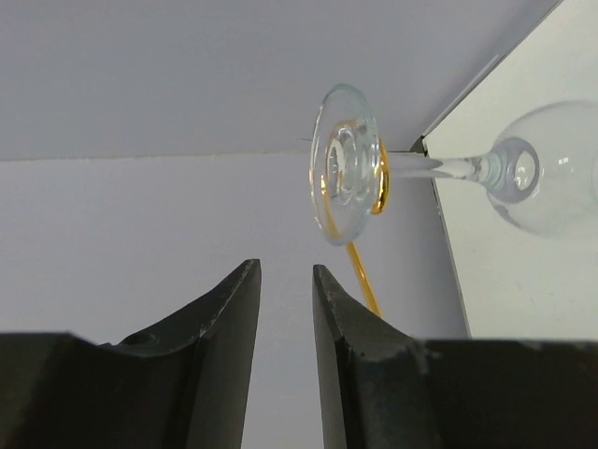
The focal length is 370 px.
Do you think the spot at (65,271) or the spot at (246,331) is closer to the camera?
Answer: The nearer one is the spot at (246,331).
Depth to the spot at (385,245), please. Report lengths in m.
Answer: Estimated at 0.560 meters.
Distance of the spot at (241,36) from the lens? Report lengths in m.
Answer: The spot at (241,36) sits about 0.350 meters away.
